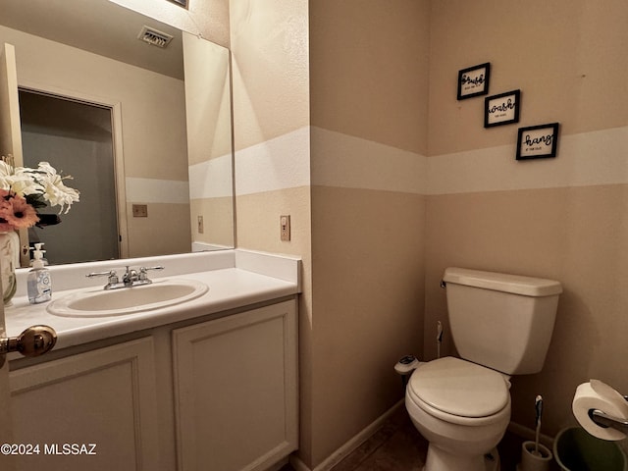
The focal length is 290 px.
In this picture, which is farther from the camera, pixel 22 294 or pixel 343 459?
pixel 343 459

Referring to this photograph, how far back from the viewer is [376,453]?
1.34 meters

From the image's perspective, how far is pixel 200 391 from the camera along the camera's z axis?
960 mm

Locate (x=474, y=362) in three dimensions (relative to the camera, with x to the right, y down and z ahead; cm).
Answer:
(75, 60, 137)

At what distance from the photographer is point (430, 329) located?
1771 millimetres

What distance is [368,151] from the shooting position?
1352 mm

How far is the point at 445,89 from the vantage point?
162 cm

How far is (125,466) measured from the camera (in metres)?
0.82

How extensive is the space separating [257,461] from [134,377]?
2.02ft

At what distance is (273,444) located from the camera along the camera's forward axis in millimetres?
1159

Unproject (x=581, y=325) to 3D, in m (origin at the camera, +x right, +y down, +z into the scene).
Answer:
(1.15, 0.39, 1.25)

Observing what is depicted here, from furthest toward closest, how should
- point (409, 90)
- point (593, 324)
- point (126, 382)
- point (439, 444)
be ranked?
point (409, 90) → point (593, 324) → point (439, 444) → point (126, 382)

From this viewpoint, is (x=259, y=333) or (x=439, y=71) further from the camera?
(x=439, y=71)

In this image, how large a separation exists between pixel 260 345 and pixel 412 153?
1256mm

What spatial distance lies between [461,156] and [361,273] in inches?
33.9

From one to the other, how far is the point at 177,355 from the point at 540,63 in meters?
1.88

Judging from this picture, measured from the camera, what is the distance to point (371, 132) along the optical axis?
53.7 inches

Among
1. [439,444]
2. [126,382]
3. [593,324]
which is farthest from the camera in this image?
[593,324]

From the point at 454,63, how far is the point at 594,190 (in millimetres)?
926

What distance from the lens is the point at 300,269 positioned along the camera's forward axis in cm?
119

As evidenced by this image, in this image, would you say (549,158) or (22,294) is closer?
(22,294)

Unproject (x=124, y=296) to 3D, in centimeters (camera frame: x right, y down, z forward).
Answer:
(-75, 24, 115)

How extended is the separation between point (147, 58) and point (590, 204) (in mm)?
2044
